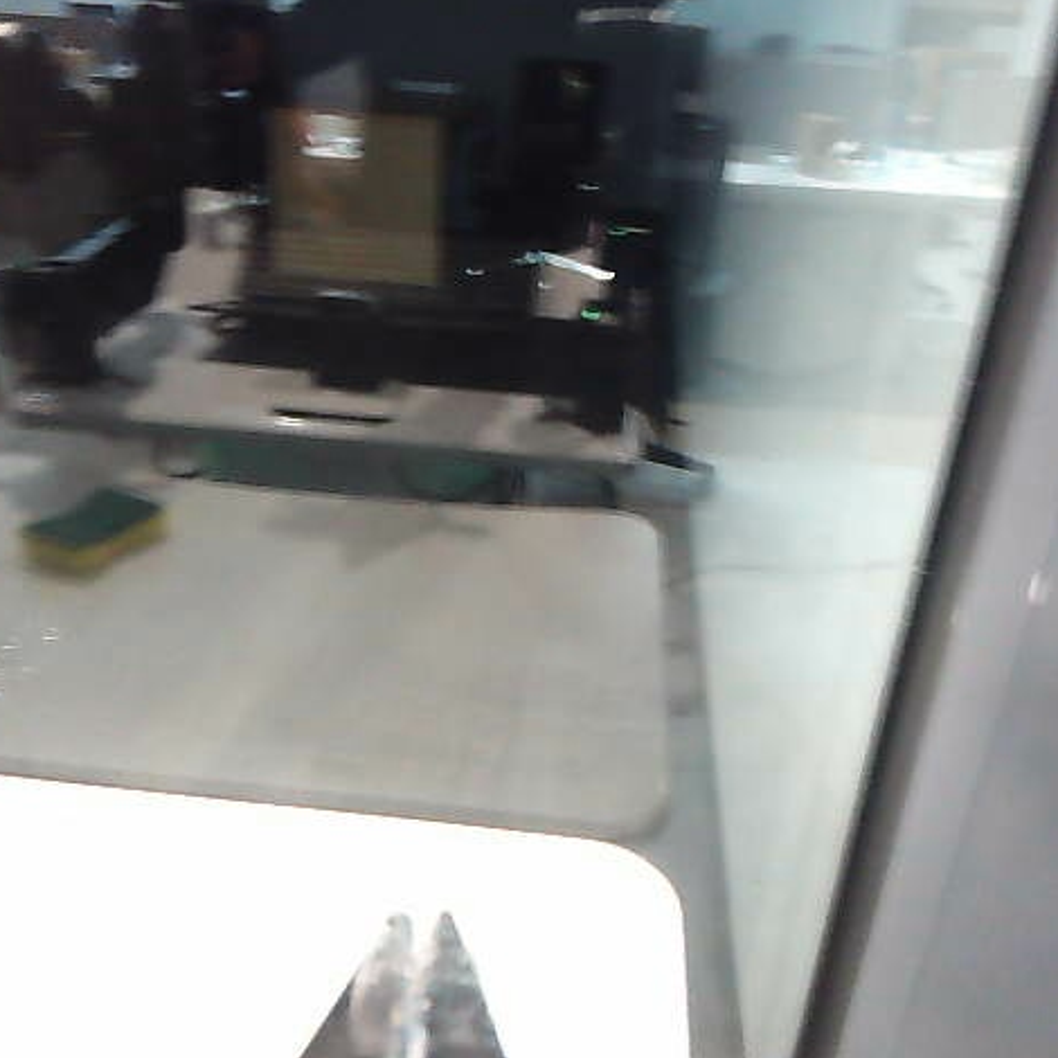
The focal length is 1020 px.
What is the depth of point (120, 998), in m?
0.501
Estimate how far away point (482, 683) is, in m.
0.760
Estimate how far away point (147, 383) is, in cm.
121.1
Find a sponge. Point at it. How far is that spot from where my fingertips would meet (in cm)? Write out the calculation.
Where the fingertips would meet: pixel (426, 914), depth ≈ 9.6 cm
Sponge: pixel (82, 541), depth ≈ 89.6 cm
Forward = object depth - fingertip depth = 89.6 - 9.6 = 80.0 cm
Right of the fingertips ≈ -37.5 cm
Down from the fingertips ≈ -1.5 cm
Straight-line distance = sqrt(forward^2 + right^2 + down^2) = sqrt(80.0^2 + (-37.5)^2 + (-1.5)^2) = 88.4 cm
